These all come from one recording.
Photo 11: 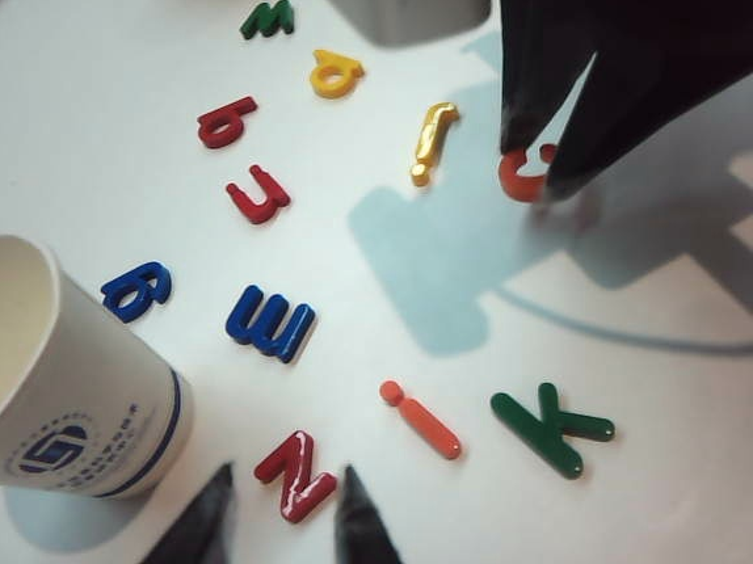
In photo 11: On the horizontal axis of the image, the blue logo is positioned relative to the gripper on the left.
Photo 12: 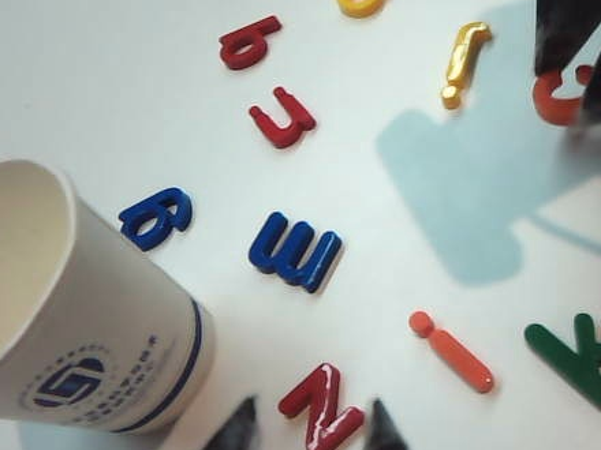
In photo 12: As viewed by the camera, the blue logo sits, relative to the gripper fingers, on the left.
